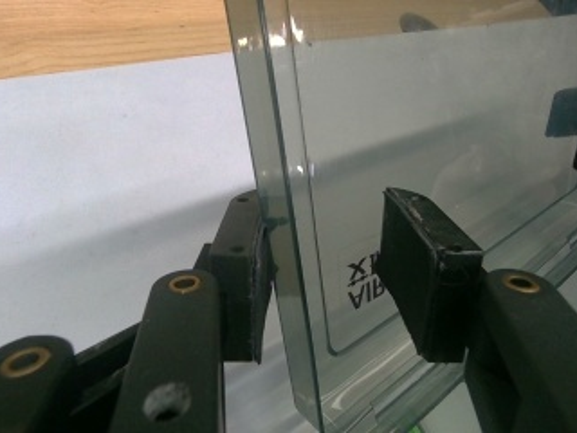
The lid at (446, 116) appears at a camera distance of 16.7cm.
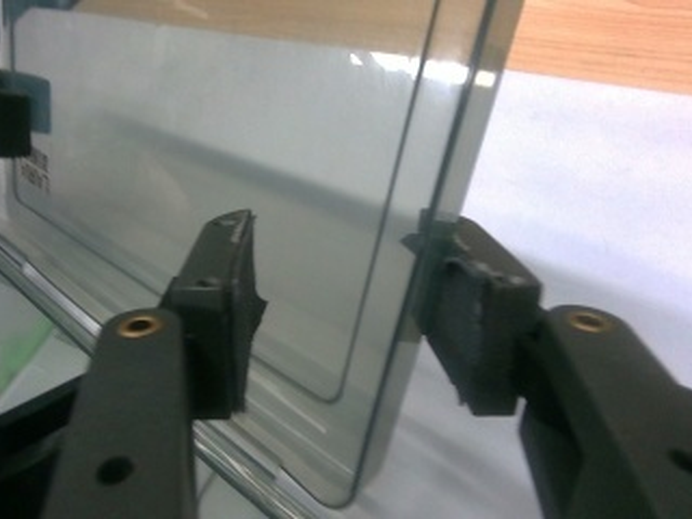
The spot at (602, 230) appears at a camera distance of 14.7cm.
